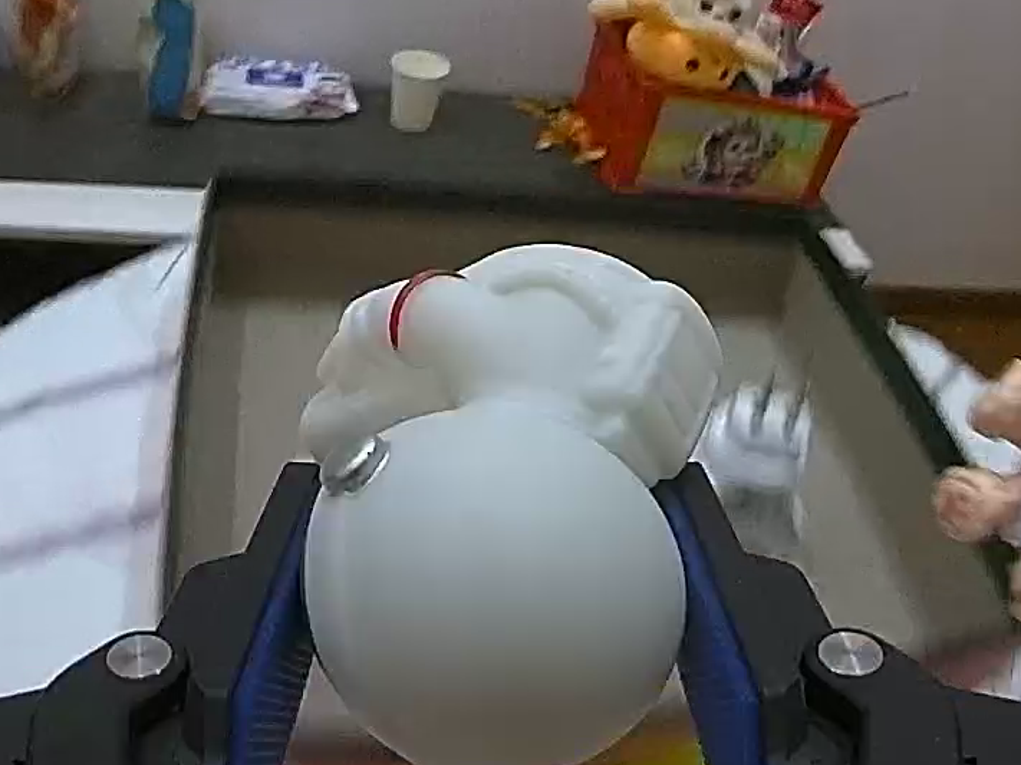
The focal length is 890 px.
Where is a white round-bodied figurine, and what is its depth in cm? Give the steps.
Pixel: (493, 425)
Edges: (325, 485), (672, 537)
Span in the image = √((672 − 325)² + (537 − 485)²) = 351 px
Physical span ≈ 3.9 cm
Depth = focal length × physical span / span in the image = 890 × 3.9 / 351 = 9.9 cm
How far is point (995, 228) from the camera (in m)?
1.690
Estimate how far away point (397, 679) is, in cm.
8.2
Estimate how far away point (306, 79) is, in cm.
114.1
